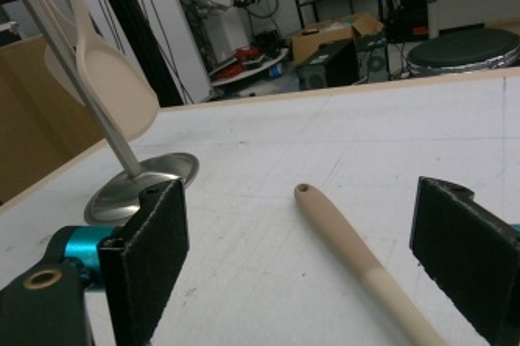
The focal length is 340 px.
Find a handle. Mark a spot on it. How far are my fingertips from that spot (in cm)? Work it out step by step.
Where the fingertips would meet: pixel (291, 206), depth ≈ 11.2 cm
Handle: pixel (371, 264), depth ≈ 19.4 cm
Forward = object depth - fingertip depth = 19.4 - 11.2 = 8.2 cm
Right of the fingertips ≈ 5.2 cm
Down from the fingertips ≈ 3.8 cm
Straight-line distance = √(forward² + right² + down²) = √(8.2² + 5.2² + 3.8²) = 10.4 cm
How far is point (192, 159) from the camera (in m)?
0.429
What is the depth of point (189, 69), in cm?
260.1
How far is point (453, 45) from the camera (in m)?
1.094
